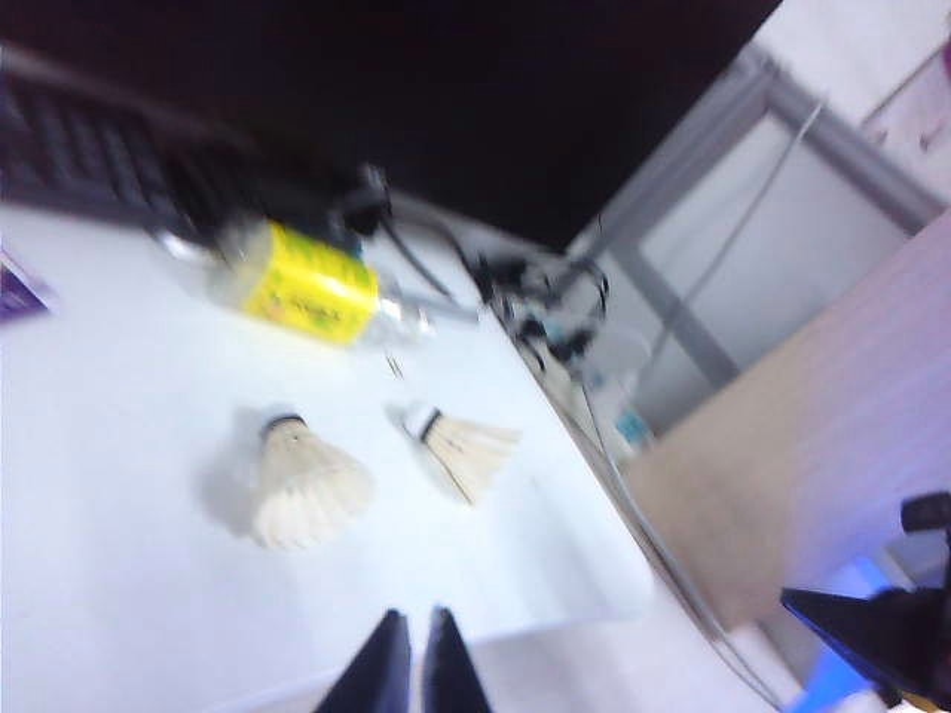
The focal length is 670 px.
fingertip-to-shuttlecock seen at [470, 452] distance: 39 cm.
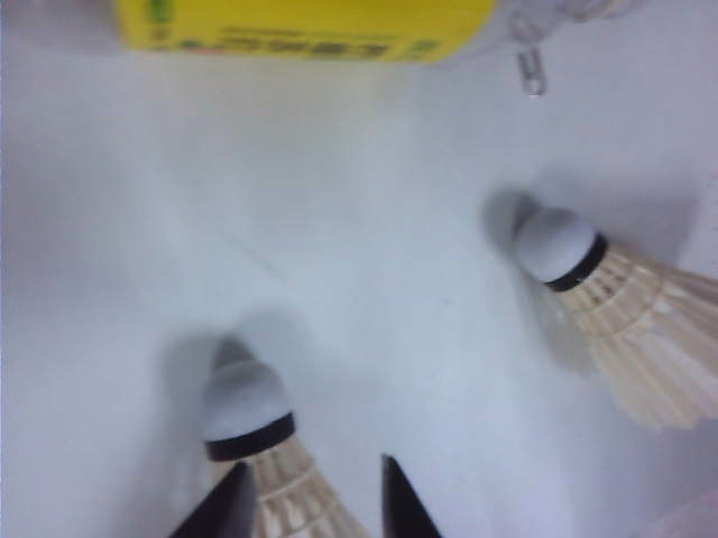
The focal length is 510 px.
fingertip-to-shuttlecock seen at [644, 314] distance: 13 cm.
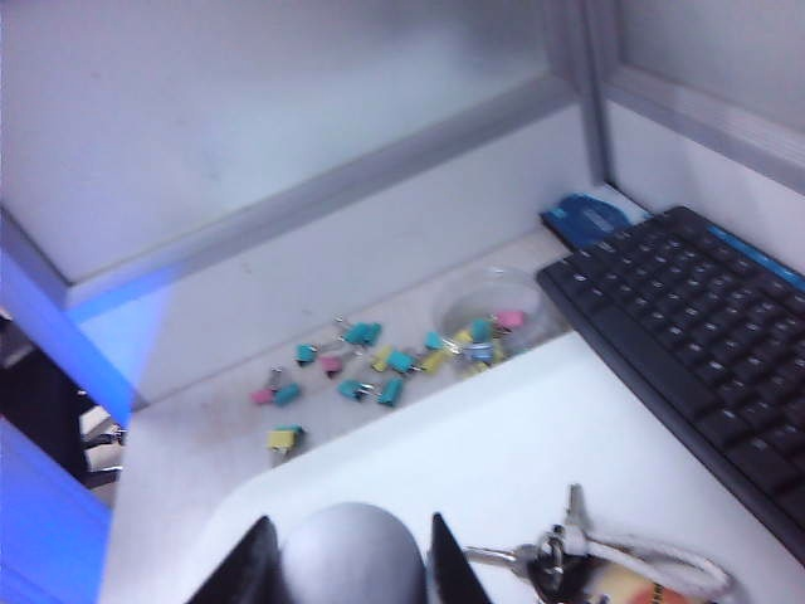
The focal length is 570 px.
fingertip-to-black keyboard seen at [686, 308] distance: 37 cm.
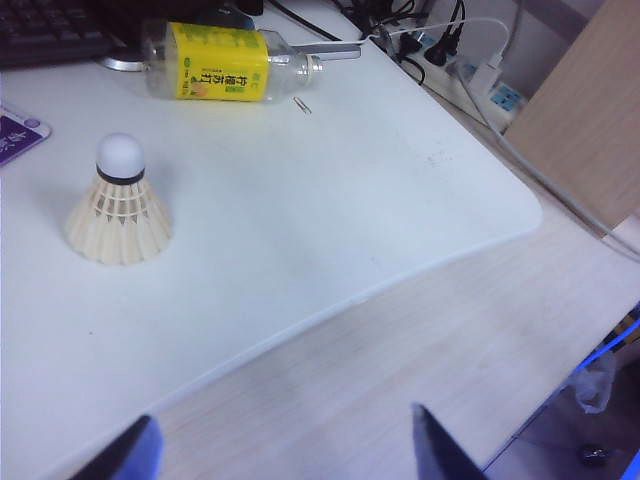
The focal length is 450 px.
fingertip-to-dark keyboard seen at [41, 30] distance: 43 cm.
